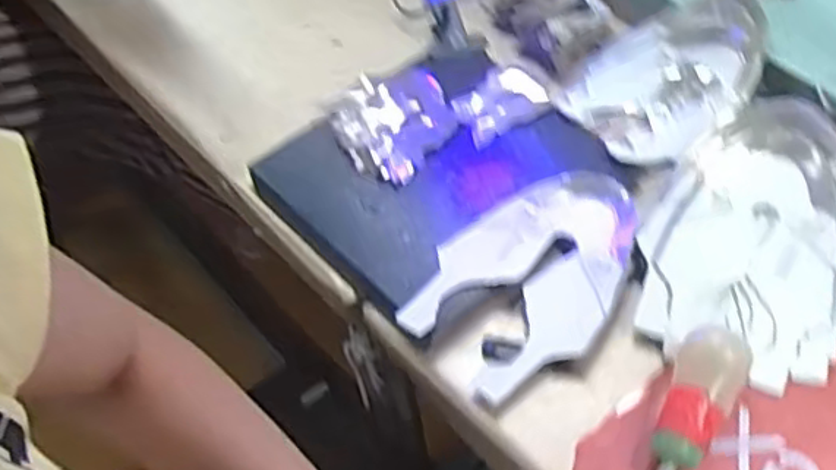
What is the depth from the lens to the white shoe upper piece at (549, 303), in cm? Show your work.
Opposite edges: (407, 333), (620, 183)
True size across the line of sight ≈ 25.8 cm
Size in pixels = √((620 - 407)² + (333 - 183)²) = 261 px
Focal length ≈ 840 px
Distance = focal length · true size / size in pixels = 840 · 25.8 / 261 = 83.0 cm
